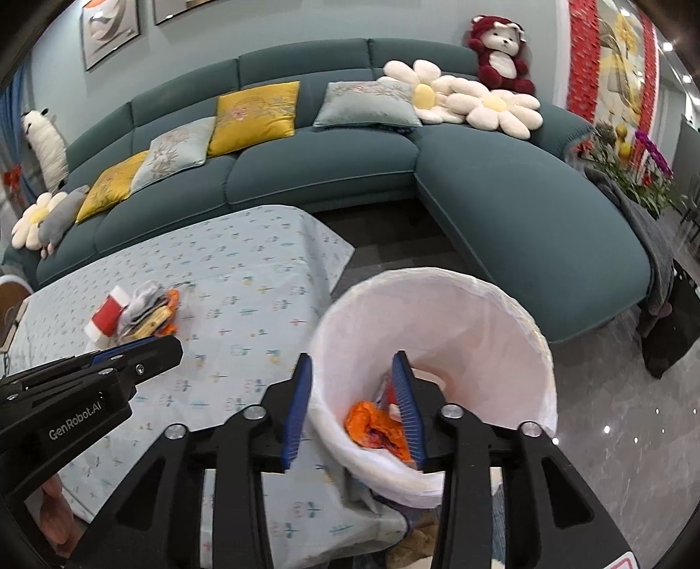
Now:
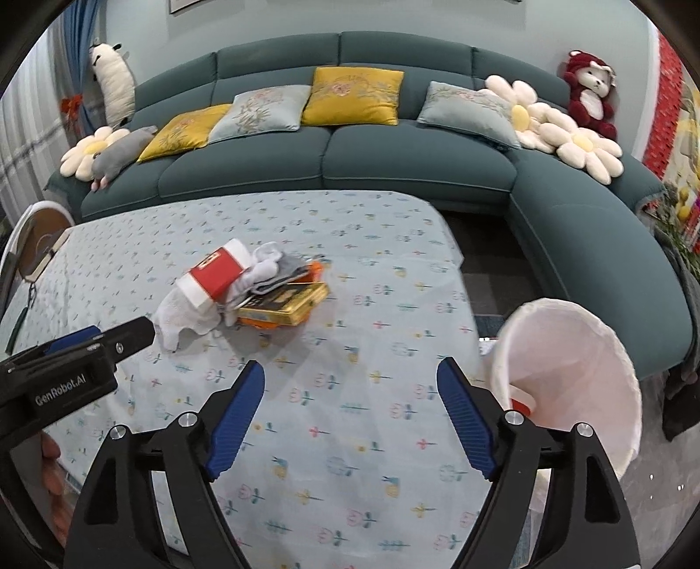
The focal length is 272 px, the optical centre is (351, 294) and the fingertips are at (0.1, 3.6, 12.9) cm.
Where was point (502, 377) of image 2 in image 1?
[316, 362]
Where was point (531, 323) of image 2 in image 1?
[385, 300]
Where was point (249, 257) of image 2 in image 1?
[127, 297]
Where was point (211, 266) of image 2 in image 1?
[102, 310]
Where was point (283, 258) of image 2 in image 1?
[156, 292]
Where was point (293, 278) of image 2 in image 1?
[156, 307]
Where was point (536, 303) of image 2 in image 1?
[374, 279]
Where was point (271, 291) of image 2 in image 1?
[141, 320]
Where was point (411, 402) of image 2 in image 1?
[241, 396]
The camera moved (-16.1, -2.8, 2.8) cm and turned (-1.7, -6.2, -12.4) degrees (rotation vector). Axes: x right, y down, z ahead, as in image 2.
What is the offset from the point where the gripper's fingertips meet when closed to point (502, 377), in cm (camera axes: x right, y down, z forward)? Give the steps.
Match in image 1: (316, 362)
Lens distortion: too large to triangulate
Depth ≈ 21.5 cm
Right of the camera ≈ 13.9 cm
Down from the camera ≈ 7.6 cm
Offset = (right, down, depth) - fingertips = (13.9, 7.6, 21.5) - (0.1, 3.6, 12.9) = (13.8, 4.0, 8.6) cm
Would closing now pinch that exact spot? no
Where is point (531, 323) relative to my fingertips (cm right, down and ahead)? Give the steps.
Match in image 1: (385, 300)
Lens distortion: too large to triangulate
Depth ≈ 28.2 cm
Right of the camera ≈ 22.3 cm
Down from the camera ≈ 3.6 cm
Offset = (right, down, depth) - fingertips = (22.3, 3.6, 28.2) - (0.1, 3.6, 12.9) = (22.2, 0.0, 15.3) cm
Would closing now pinch that exact spot? no
